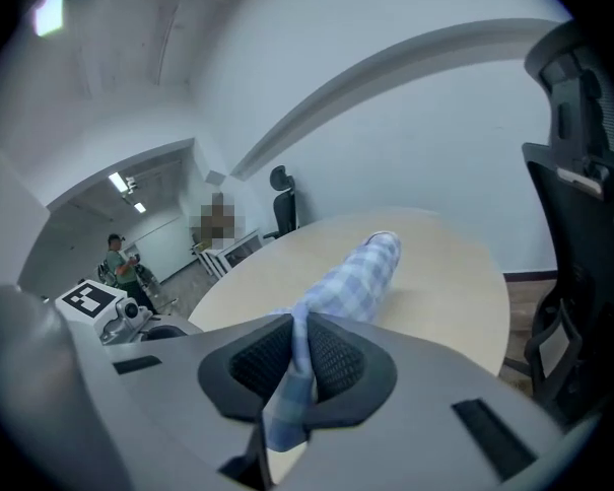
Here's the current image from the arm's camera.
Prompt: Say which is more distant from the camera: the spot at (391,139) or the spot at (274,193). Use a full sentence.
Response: Seen from the camera, of the spot at (391,139) and the spot at (274,193) the further one is the spot at (274,193).

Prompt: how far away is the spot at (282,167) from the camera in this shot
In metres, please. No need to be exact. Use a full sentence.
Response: The depth of the spot at (282,167) is 1.1 m.

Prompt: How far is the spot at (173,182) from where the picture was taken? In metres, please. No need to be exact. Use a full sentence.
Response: The estimated depth of the spot at (173,182) from the camera is 3.6 m.

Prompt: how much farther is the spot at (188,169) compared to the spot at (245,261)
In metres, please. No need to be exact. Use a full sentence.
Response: The spot at (188,169) is farther from the camera than the spot at (245,261) by 1.7 m.

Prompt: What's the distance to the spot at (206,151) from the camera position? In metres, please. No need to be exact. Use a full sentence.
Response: From the lens, the spot at (206,151) is about 1.4 m away.

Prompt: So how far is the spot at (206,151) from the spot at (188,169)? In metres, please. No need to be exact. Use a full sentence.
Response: Taking depth into account, the spot at (206,151) and the spot at (188,169) are 1.7 m apart.

